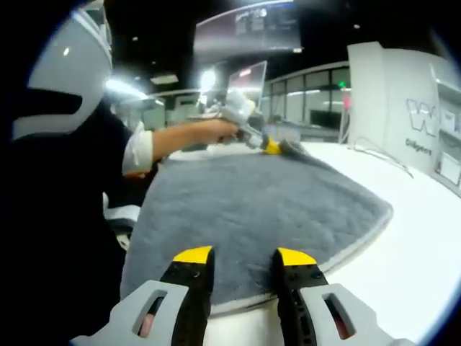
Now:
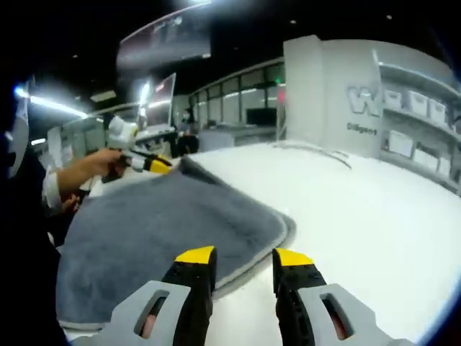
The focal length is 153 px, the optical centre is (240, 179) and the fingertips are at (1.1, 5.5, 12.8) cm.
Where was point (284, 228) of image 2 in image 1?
[386, 214]
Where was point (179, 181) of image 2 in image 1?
[282, 161]
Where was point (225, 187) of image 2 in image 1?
[334, 172]
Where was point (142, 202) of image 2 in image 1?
[247, 174]
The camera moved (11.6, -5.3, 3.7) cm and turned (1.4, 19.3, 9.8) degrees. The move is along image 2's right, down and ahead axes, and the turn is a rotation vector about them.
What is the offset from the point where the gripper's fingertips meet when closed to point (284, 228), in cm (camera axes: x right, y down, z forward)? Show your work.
In image 1: (386, 214)
Lens distortion: too large to triangulate
Depth by eye ~ 18.9 cm
Right of the camera ~ 5.8 cm
Down from the camera ~ 6.4 cm
Offset = (right, down, depth) - fingertips = (5.8, 6.4, 18.9) - (1.1, 5.5, 12.8) = (4.7, 0.9, 6.1) cm
Between the fingers? no
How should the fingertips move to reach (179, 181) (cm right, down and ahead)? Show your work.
In image 1: (282, 161)
Lens distortion: too large to triangulate
Depth by eye ~ 33.2 cm
Right of the camera ~ -14.0 cm
Down from the camera ~ 0.3 cm
Offset = (right, down, depth) - fingertips = (-14.0, 0.3, 33.2) - (1.1, 5.5, 12.8) = (-15.1, -5.2, 20.4) cm
Between the fingers? no
